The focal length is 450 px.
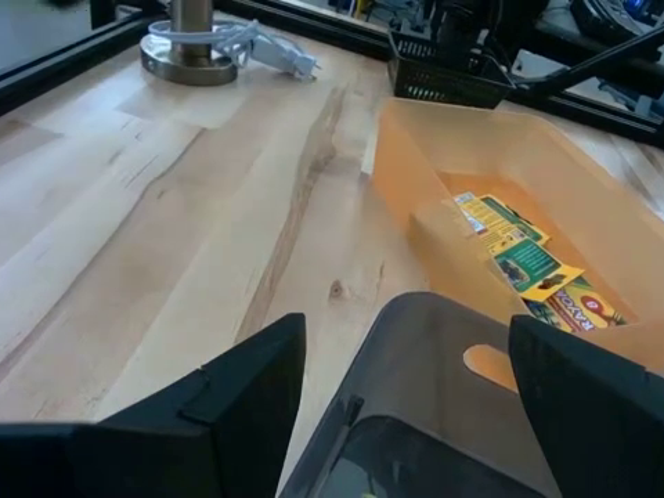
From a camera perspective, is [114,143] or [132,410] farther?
[114,143]

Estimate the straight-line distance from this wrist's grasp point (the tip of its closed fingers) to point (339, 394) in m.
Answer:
0.08

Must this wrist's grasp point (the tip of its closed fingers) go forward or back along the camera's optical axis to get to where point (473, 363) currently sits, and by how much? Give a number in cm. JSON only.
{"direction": "forward", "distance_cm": 8.9}

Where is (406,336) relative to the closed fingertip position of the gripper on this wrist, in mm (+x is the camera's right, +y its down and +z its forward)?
(13, 18, 82)

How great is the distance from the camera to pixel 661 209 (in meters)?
0.49

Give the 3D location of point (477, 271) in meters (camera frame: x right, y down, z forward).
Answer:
(0.085, 0.013, 0.255)

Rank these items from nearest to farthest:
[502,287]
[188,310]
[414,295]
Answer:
[414,295], [502,287], [188,310]

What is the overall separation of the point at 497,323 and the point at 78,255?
236 millimetres

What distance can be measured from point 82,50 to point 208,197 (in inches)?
8.96

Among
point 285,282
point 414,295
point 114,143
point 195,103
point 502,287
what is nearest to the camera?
point 414,295

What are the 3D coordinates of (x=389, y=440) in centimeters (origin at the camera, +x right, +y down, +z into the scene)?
(2.9, 9.6, 22.2)

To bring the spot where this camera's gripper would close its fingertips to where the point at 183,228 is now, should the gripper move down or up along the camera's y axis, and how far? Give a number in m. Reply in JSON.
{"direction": "up", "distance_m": 0.033}

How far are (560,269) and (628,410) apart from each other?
28.7cm

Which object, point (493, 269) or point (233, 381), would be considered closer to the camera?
point (233, 381)

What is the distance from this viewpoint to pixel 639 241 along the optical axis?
13.10 inches

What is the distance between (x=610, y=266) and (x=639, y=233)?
0.04 metres

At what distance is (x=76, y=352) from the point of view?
0.23 m

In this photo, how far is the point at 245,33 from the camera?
0.48 m

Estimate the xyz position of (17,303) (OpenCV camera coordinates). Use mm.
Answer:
(-160, 28, 240)

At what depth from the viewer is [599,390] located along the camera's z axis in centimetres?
6.8

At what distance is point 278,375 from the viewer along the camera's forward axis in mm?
85

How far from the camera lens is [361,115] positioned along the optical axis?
1.640 ft

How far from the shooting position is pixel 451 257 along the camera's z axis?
284 mm

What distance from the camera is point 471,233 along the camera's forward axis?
0.26 metres

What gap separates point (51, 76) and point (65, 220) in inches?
7.42

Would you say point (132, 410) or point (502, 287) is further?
point (502, 287)

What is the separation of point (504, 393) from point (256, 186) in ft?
0.79
